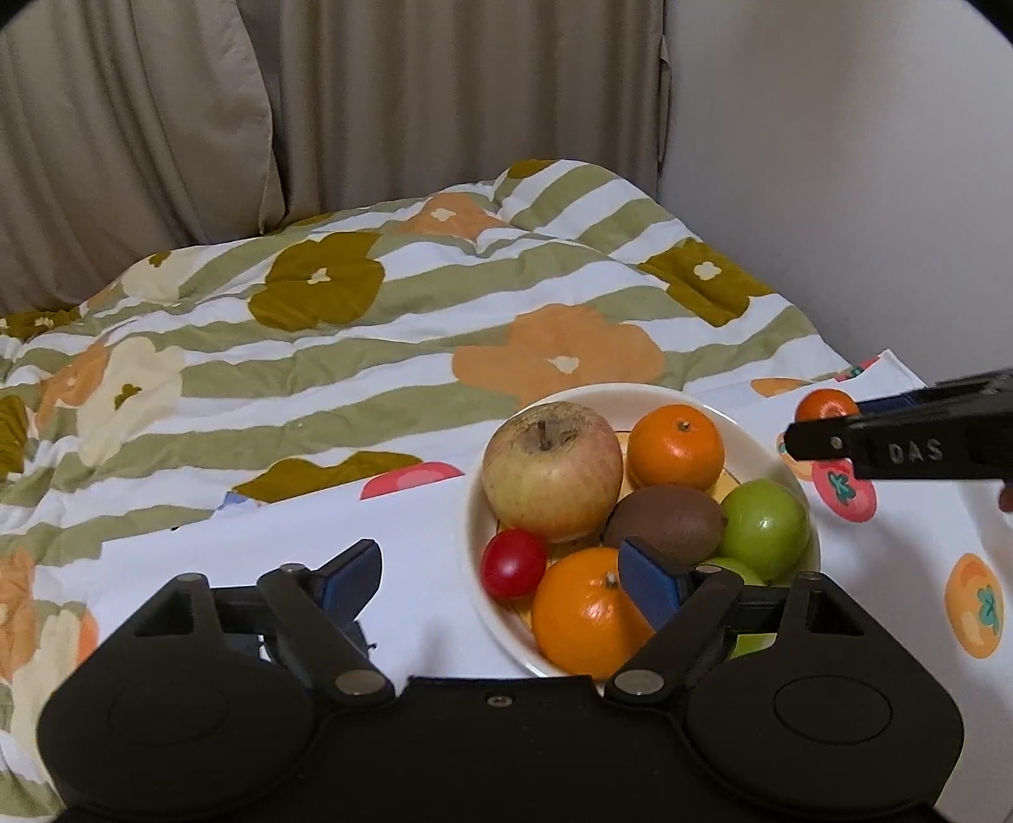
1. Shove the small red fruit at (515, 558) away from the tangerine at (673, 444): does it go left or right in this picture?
Left
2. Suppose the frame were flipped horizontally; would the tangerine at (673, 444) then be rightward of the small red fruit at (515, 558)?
No
